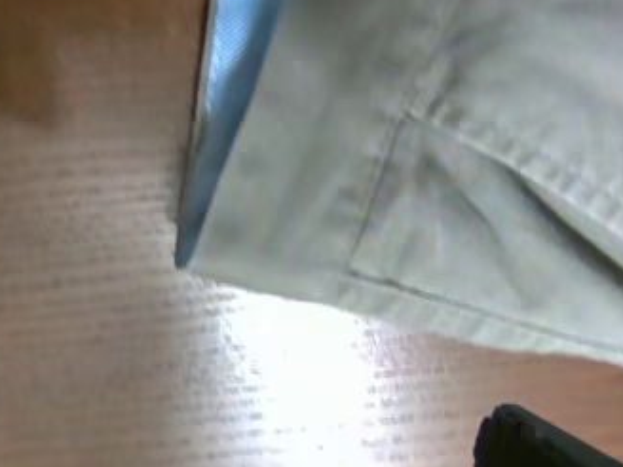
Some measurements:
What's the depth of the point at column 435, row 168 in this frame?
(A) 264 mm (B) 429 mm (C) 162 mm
C
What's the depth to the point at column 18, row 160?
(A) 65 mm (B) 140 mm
B
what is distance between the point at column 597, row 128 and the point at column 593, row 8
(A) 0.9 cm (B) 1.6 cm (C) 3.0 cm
C
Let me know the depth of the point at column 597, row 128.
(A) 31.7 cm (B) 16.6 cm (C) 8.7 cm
B
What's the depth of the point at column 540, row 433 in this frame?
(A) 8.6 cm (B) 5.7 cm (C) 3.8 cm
A
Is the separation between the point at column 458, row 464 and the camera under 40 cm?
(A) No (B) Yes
B
